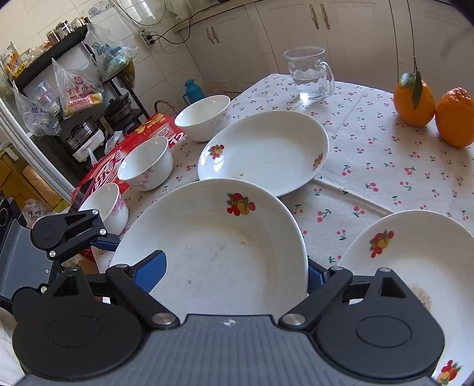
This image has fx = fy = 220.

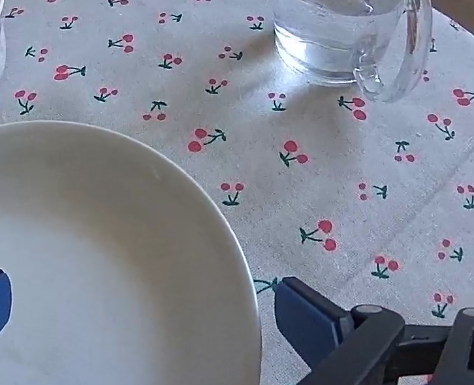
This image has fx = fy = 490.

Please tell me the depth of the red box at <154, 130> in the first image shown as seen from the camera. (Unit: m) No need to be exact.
The red box at <154, 130> in the first image shown sits about 0.62 m away.

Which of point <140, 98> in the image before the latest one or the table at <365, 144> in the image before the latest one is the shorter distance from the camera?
Closer: the table at <365, 144> in the image before the latest one

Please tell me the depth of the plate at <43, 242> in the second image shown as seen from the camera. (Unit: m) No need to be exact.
Close to 0.20 m.

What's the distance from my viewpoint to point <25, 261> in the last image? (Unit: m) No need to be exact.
It's roughly 0.19 m from the lens.

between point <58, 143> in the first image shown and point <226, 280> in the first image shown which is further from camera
I think point <58, 143> in the first image shown.

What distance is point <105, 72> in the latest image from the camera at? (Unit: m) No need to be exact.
Its depth is about 0.25 m.

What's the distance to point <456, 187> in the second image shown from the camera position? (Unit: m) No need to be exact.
Around 0.22 m.

